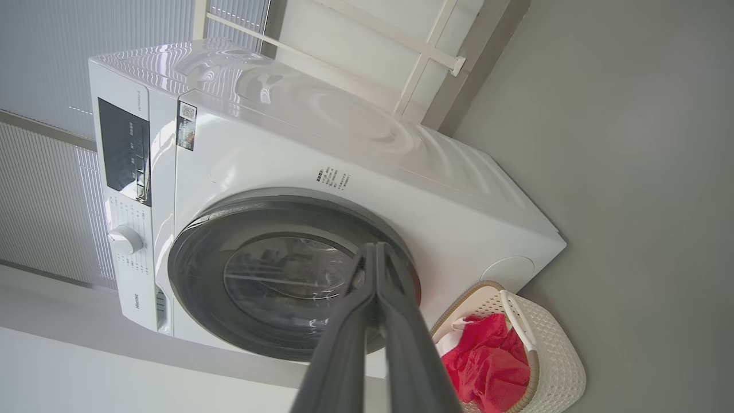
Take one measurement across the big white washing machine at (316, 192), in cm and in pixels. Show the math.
Real size ≈ 86.7 cm
Edges: (107, 219), (500, 169)
Size in the image = √((500 - 107)² + (219 - 169)²) = 396 px
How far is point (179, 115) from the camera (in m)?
0.389
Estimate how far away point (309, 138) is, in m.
0.431
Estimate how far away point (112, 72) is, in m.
0.367
